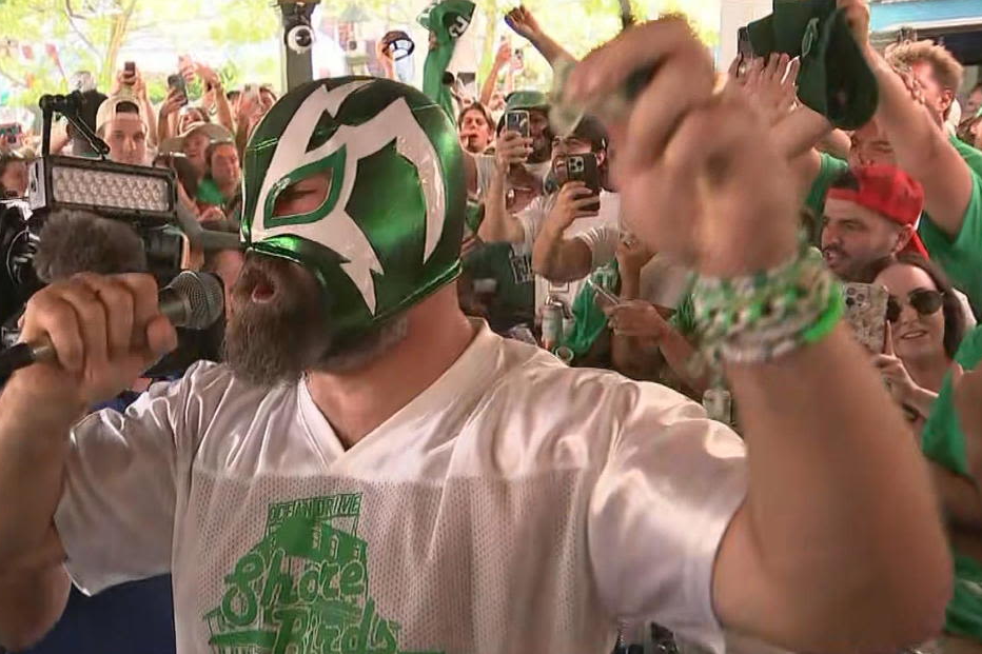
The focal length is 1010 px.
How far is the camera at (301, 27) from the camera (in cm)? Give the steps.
Endpoints: (299, 0), (296, 53)
True size ≈ 20.8 cm
Size in pixels = √((299 − 296)² + (53 − 0)²) = 53 px
Depth = focal length × true size / size in pixels = 1010 × 20.8 / 53 = 396.4 cm
